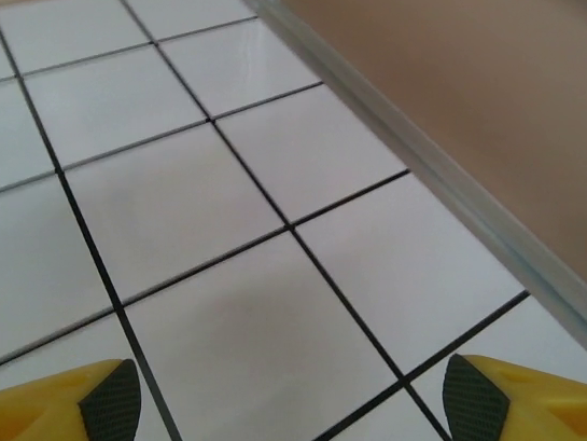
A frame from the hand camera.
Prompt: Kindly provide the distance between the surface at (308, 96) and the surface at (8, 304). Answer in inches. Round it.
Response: Approximately 9 in.

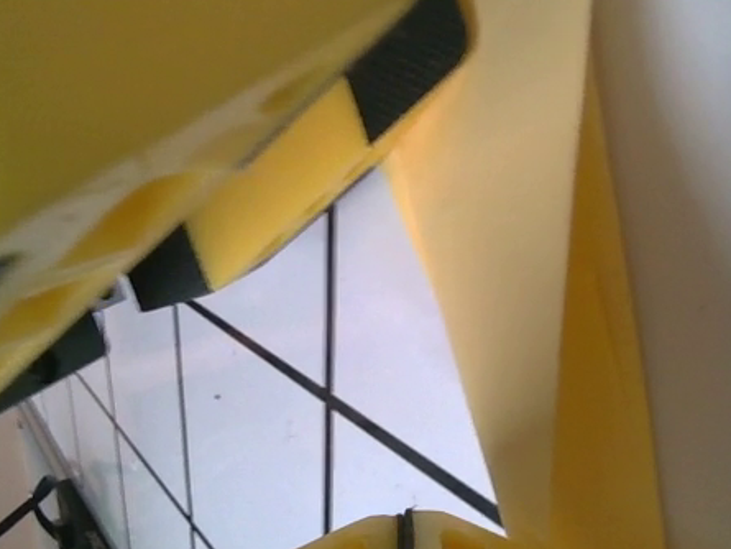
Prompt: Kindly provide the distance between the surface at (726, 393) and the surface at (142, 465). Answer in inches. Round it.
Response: Approximately 11 in.

